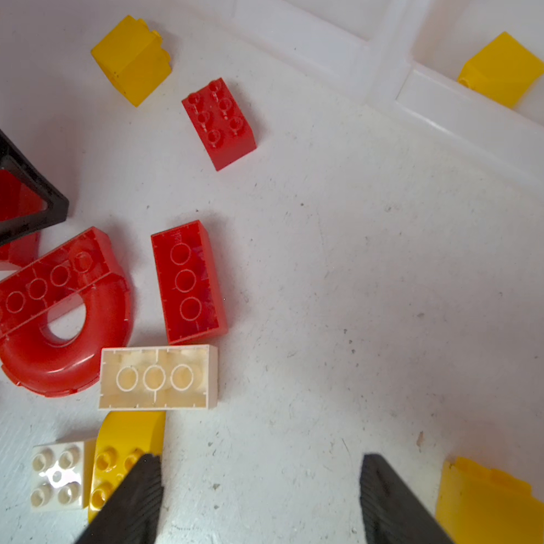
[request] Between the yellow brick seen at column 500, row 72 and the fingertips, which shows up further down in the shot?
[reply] the fingertips
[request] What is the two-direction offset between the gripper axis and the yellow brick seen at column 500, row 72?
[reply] right 13.4 cm, then up 8.6 cm
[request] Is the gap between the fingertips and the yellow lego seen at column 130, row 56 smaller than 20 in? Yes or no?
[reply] yes
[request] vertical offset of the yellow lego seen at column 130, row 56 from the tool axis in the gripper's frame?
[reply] up 9.5 cm
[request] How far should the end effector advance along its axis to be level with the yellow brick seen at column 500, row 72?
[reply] ~16.7 cm
